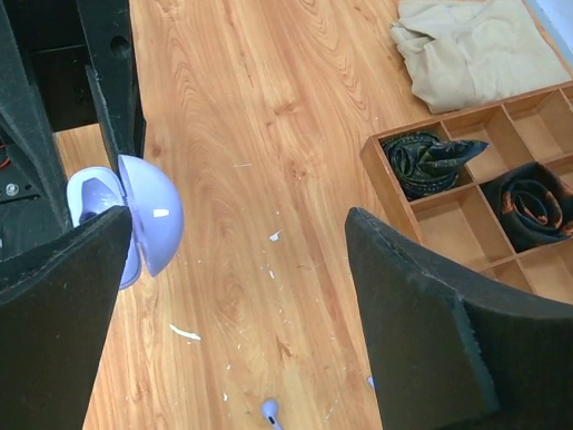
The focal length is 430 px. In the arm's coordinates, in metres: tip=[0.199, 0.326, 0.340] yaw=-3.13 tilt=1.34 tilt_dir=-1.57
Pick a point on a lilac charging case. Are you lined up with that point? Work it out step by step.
Lilac charging case: pixel (144, 189)
Where the gripper would land if it went straight down: (224, 326)
Gap right in the picture ≈ -0.034 m
Gap up in the picture ≈ 0.011 m
Picture right, in the arm's axes = (cos(yaw), sin(yaw)) = (cos(-3.13), sin(-3.13)) = (-1.000, -0.012)
Picture up, in the arm's axes = (-sin(yaw), cos(yaw)) = (0.012, -1.000)
Move = gap right × picture right + gap up × picture up = -0.034 × (-1.000, -0.012) + 0.011 × (0.012, -1.000) = (0.034, -0.011) m
New position = tip + move = (0.199, 0.326) + (0.034, -0.011) = (0.233, 0.315) m
Distance to move = √(0.034² + (-0.011)²) = 0.036 m
Lined up (within 0.02 m)? 0.036 ≥ 0.02, so no
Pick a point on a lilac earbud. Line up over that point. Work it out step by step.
Lilac earbud: pixel (270, 407)
Where the gripper would land if it went straight down: (224, 326)
Gap right in the picture ≈ 0.045 m
Gap up in the picture ≈ -0.073 m
Picture right, in the arm's axes = (cos(yaw), sin(yaw)) = (cos(-3.13), sin(-3.13)) = (-1.000, -0.012)
Picture up, in the arm's axes = (-sin(yaw), cos(yaw)) = (0.012, -1.000)
Move = gap right × picture right + gap up × picture up = 0.045 × (-1.000, -0.012) + (-0.073) × (0.012, -1.000) = (-0.046, 0.072) m
New position = tip + move = (0.199, 0.326) + (-0.046, 0.072) = (0.153, 0.398) m
Distance to move = √((-0.046)² + 0.072²) = 0.085 m
Lined up before moving (within 0.02 m)? 0.085 ≥ 0.02, so no
